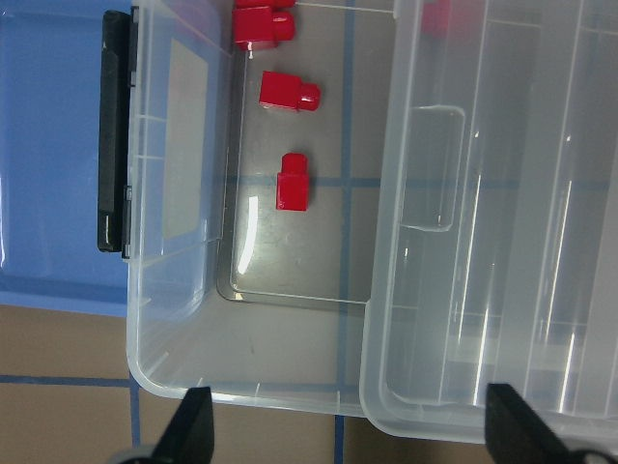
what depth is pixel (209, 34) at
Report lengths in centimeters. 39.0
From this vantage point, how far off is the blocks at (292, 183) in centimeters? 44.2
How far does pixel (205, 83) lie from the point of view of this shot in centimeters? 39.1
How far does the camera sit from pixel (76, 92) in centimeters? 46.5
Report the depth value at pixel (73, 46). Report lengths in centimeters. 45.9
